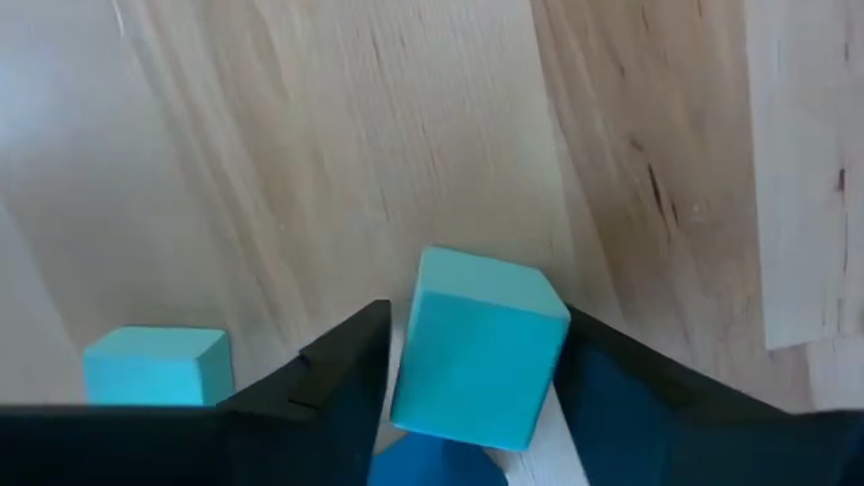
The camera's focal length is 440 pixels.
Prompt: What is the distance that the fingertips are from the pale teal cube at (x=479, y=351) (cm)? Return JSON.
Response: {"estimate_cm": 2.9}

